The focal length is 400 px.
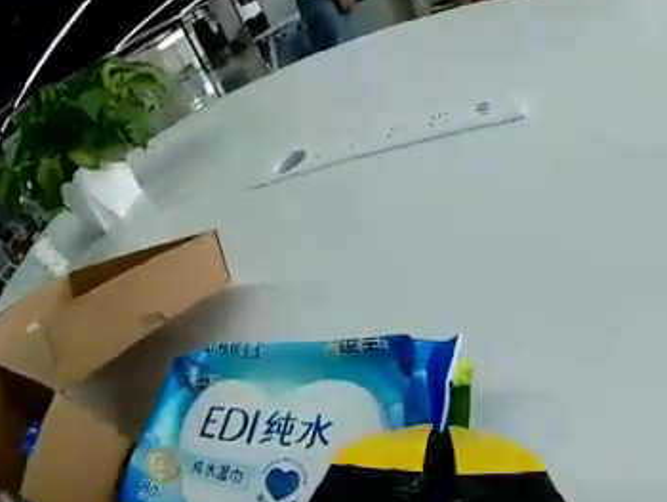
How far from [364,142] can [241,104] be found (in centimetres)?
62.5

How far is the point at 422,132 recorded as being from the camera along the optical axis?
1.246 feet

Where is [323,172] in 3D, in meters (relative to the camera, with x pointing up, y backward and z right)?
(0.081, -0.417, -0.012)

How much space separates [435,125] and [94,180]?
1.948 feet

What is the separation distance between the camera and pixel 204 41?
542.7 cm

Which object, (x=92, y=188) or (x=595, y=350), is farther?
(x=92, y=188)

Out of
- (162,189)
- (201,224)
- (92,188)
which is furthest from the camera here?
(162,189)

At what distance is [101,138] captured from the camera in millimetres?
576

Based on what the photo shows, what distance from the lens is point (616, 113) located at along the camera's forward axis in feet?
0.858

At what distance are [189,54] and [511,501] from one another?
661.8 cm

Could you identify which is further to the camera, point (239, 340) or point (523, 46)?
point (523, 46)

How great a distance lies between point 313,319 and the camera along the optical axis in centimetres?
26.6

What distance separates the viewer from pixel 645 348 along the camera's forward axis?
139 mm

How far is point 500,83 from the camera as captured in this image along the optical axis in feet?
1.279

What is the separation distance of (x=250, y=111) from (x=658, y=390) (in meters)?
0.830

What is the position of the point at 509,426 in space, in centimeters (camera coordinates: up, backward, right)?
(-7.9, -15.3, 7.3)

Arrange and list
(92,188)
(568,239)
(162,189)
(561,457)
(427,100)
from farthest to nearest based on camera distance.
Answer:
(162,189) → (92,188) → (427,100) → (568,239) → (561,457)

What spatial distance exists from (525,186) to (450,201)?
5.6cm

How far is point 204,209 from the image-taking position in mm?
515

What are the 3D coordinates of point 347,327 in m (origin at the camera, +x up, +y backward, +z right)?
(-0.047, -0.246, 0.008)

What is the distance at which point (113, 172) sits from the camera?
65.8 centimetres

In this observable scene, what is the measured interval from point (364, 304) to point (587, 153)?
195 millimetres

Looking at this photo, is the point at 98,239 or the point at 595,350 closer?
the point at 595,350
